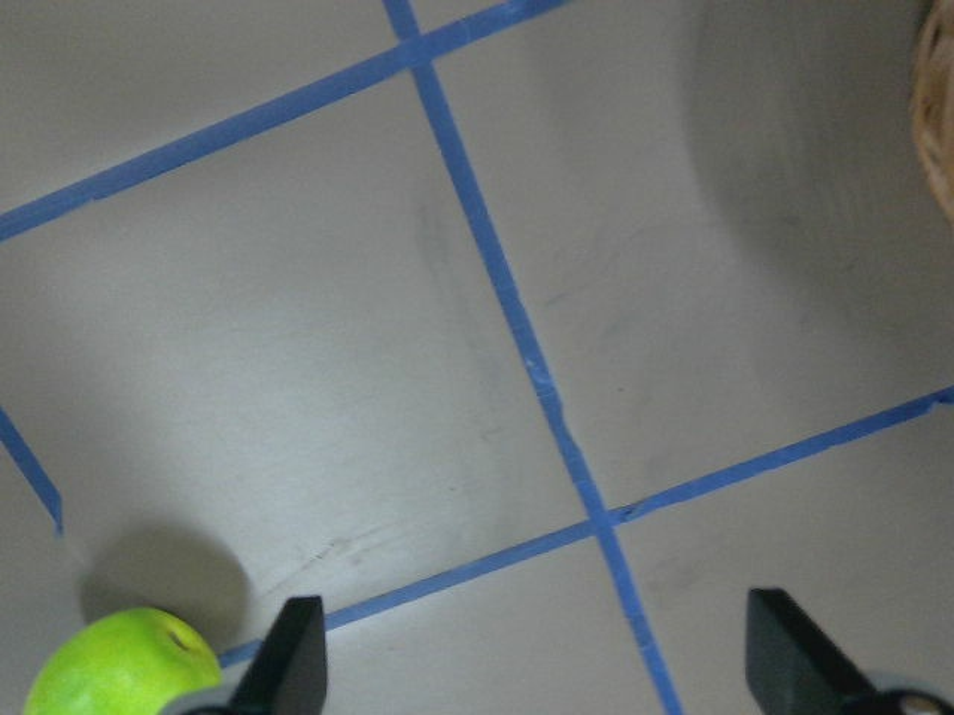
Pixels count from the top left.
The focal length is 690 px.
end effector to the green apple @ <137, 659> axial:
138 mm
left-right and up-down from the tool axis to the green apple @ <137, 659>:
165 mm left, 93 mm down
